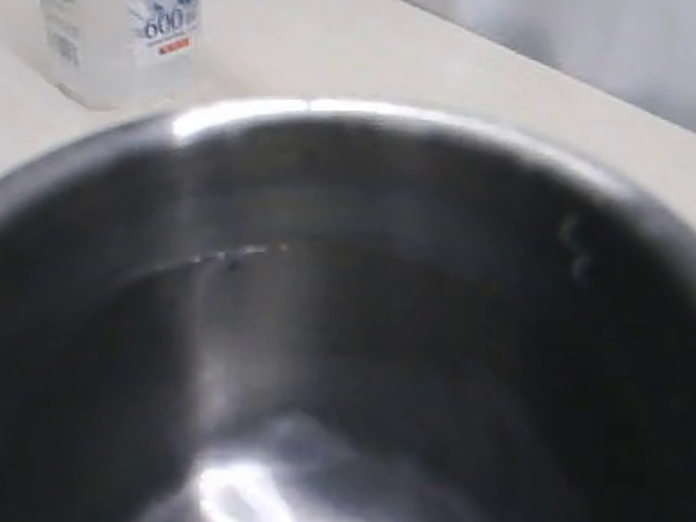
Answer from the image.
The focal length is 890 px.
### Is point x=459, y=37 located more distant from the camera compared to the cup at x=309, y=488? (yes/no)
Yes

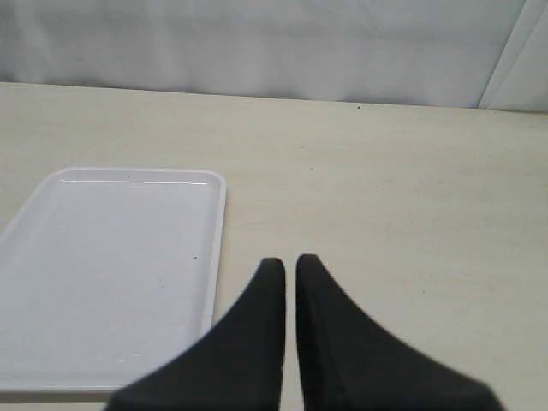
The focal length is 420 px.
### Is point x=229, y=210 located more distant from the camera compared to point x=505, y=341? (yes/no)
Yes

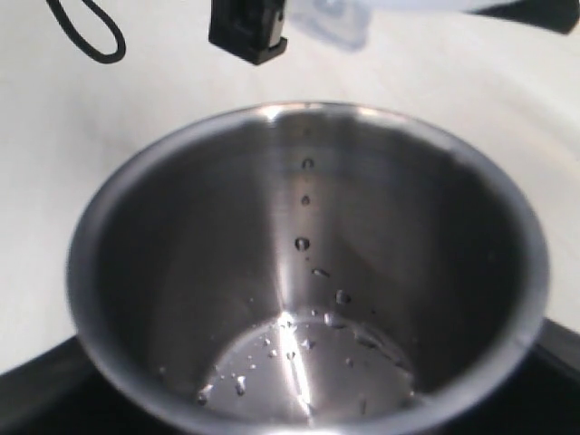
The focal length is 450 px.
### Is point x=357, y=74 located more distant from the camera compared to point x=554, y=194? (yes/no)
Yes

